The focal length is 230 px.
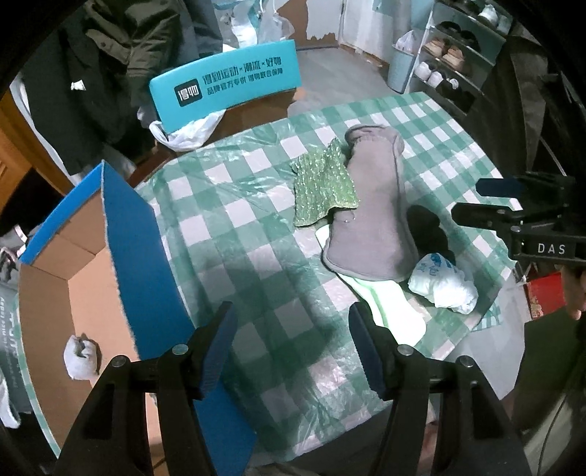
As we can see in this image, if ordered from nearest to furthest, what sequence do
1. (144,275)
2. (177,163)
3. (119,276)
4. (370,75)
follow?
(119,276) < (144,275) < (177,163) < (370,75)

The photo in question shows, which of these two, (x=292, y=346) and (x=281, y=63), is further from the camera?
(x=281, y=63)

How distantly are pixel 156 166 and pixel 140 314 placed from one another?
609 mm

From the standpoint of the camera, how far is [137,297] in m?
0.129

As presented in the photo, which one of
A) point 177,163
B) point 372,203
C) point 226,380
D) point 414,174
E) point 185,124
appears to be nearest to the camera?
point 226,380

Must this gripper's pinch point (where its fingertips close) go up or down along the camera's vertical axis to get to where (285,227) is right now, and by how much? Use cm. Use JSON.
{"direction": "up", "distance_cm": 5.7}

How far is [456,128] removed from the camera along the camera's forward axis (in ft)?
1.083

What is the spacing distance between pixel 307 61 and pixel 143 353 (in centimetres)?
163.7

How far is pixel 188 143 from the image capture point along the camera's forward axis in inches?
16.18

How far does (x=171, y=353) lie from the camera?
0.069 m

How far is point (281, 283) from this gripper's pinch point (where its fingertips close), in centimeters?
10.6

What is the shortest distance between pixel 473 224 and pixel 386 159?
15.1cm

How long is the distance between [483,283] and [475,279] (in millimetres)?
15

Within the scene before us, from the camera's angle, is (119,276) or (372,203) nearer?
(119,276)

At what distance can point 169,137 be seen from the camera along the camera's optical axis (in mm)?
391

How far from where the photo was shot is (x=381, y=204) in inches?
9.11

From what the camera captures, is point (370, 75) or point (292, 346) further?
point (370, 75)

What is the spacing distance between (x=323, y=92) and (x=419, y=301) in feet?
3.678

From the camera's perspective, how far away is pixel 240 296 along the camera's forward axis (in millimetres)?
223

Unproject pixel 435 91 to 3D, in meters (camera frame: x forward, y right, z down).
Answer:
(0.755, 0.730, -0.788)

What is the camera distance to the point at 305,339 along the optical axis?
0.213 meters

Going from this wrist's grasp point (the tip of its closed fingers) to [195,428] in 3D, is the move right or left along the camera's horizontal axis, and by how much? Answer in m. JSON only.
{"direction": "left", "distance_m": 0.025}

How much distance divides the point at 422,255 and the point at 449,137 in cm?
29.4

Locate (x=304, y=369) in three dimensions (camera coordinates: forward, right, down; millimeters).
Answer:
(198, 13, 122)

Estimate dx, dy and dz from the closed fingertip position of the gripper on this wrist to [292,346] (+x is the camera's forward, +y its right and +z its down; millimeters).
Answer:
(78, 1, 65)

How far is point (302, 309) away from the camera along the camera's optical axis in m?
0.227

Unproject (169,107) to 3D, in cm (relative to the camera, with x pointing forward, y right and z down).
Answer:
(34.5, -25.1, -28.7)
